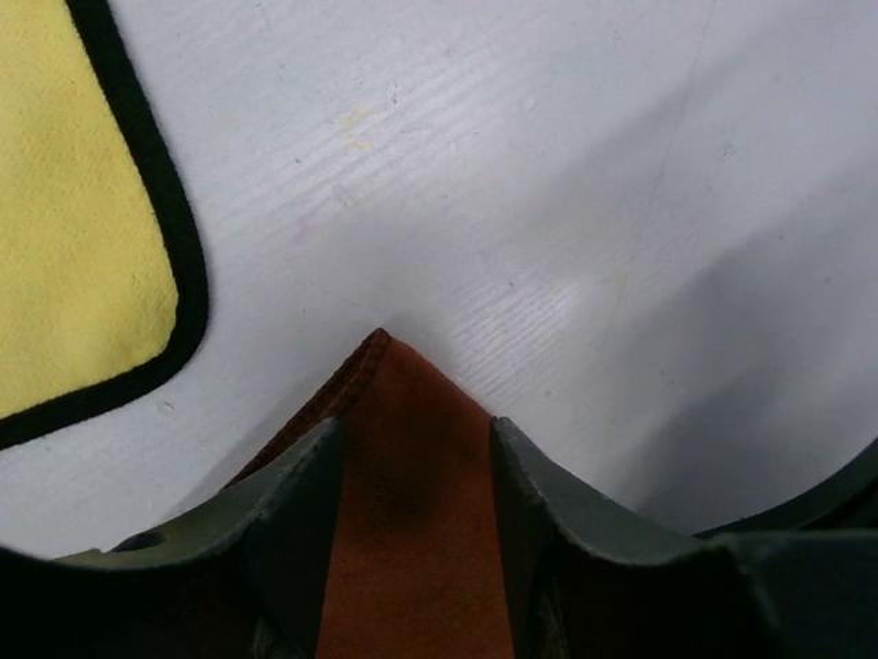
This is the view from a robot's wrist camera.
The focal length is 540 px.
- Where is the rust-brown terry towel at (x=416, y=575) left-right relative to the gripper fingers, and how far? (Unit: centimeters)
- 0.3 cm to the left
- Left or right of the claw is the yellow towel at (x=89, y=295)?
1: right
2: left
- 2
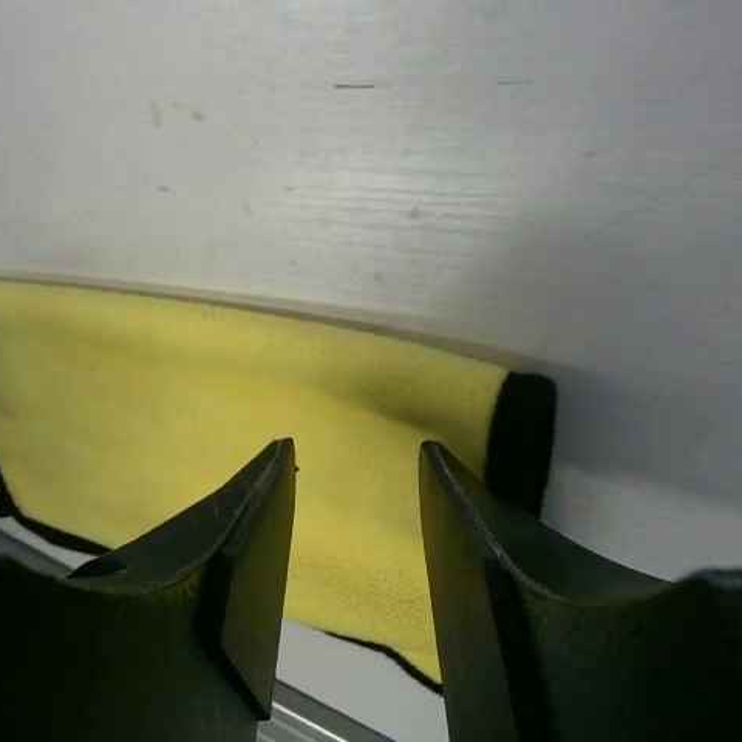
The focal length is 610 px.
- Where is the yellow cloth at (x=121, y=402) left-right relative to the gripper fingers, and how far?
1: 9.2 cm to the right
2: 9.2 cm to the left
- 2
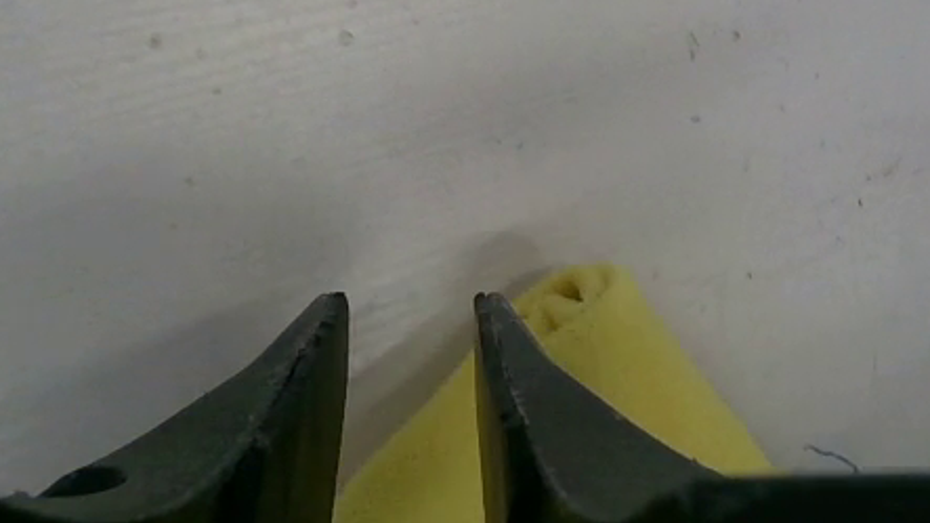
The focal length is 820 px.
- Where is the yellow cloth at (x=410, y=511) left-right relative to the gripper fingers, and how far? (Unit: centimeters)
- 0.3 cm to the left
